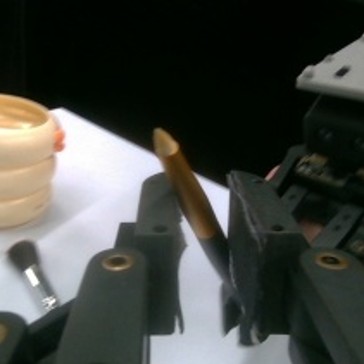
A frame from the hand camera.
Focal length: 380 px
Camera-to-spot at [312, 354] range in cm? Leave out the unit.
7
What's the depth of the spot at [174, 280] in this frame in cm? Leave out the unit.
8
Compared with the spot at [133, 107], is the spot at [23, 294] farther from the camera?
no
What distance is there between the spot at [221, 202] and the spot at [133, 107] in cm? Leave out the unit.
77
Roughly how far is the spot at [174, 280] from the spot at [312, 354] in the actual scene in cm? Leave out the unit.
3
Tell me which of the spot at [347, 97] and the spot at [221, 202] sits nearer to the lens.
spot at [347, 97]
